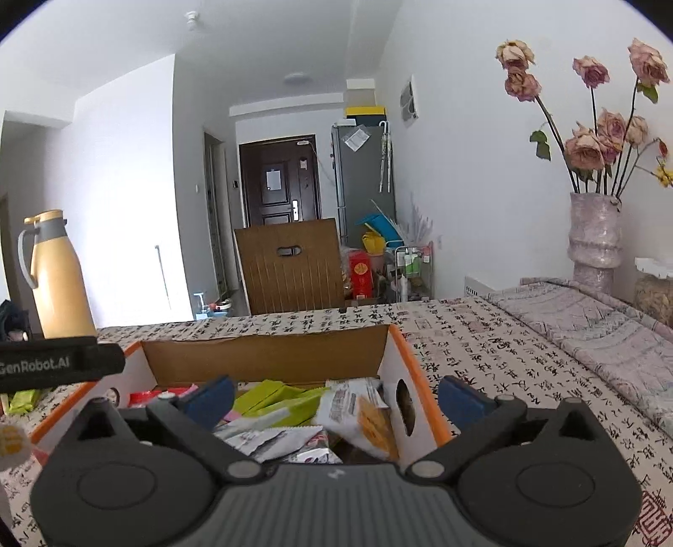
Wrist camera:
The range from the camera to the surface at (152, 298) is 8.5 feet.
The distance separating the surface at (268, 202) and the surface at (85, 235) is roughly 9.1 feet.
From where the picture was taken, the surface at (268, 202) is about 14.8 feet away.
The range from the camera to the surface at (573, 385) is 0.9 feet.
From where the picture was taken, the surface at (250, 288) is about 3.6 feet away.
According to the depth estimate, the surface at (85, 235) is 7.7 feet from the camera.
